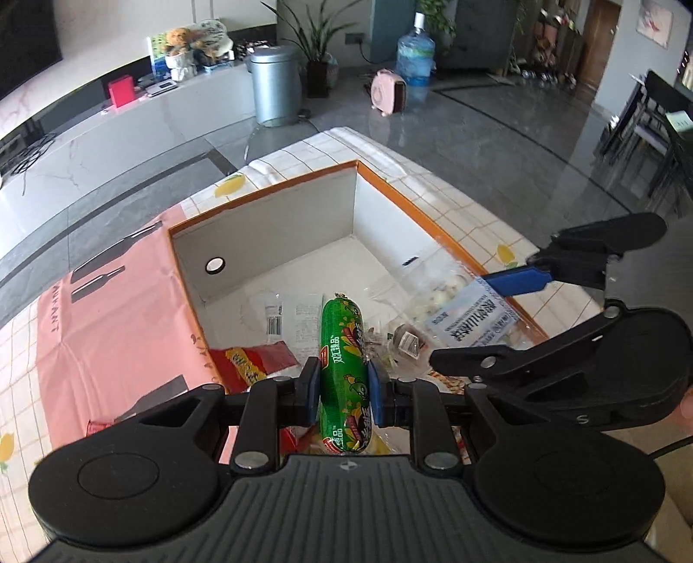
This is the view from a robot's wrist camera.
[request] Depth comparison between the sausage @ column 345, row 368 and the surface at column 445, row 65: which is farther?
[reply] The surface at column 445, row 65.
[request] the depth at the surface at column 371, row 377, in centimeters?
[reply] Roughly 13.0 centimeters.
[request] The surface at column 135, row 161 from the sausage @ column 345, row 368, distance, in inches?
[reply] Roughly 64.6 inches.
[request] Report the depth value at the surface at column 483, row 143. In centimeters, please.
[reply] Roughly 145.9 centimeters.
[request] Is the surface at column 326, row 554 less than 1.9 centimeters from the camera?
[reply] No.
